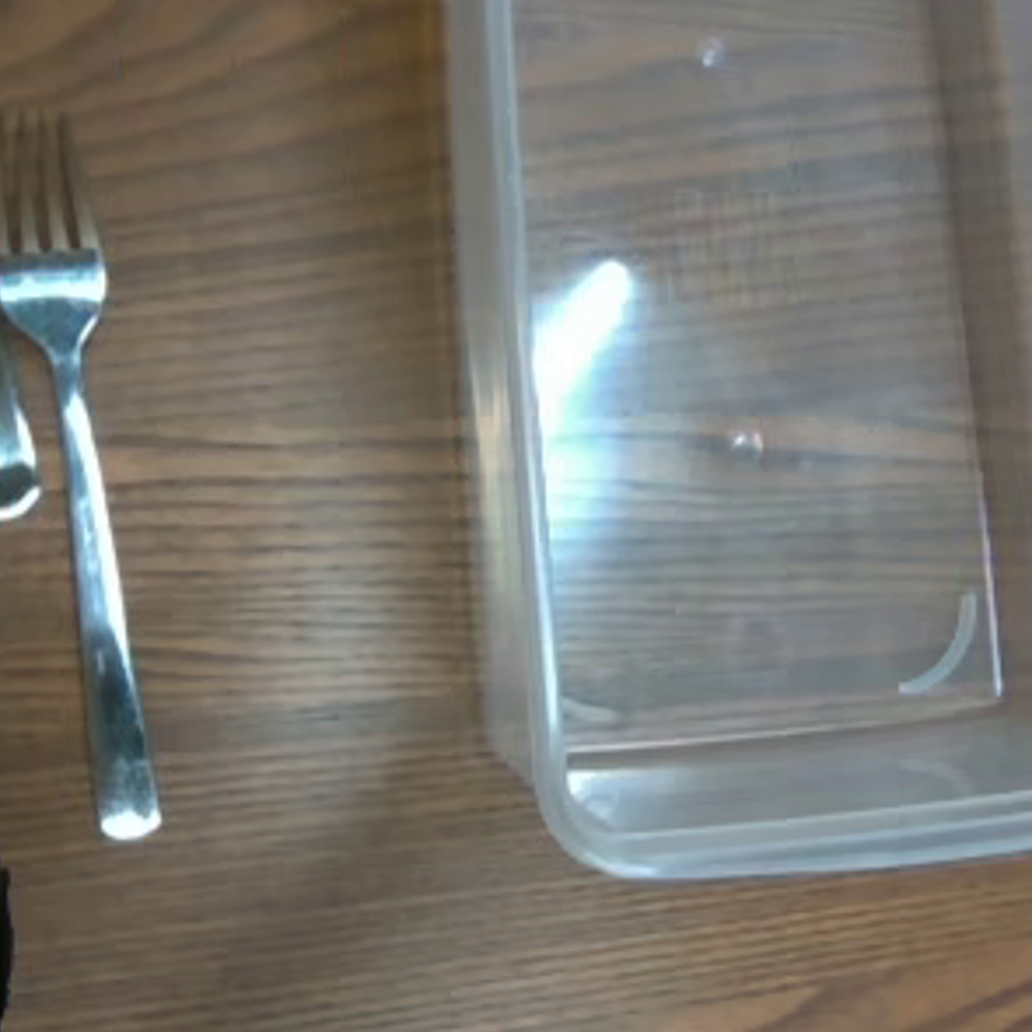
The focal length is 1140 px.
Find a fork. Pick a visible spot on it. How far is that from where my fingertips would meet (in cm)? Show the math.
Where the fingertips would meet: pixel (554, 892), depth ≈ 9.5 cm
Fork: pixel (47, 257), depth ≈ 27.8 cm
Forward = object depth − fingertip depth = 27.8 − 9.5 = 18.3 cm
Right of the fingertips ≈ -12.7 cm
Down from the fingertips ≈ -9.1 cm
Straight-line distance = √(forward² + right² + down²) = √(18.3² + (-12.7)² + (-9.1)²) = 24.1 cm
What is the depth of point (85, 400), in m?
0.284
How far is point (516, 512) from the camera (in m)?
0.215
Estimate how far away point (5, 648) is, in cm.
27.1
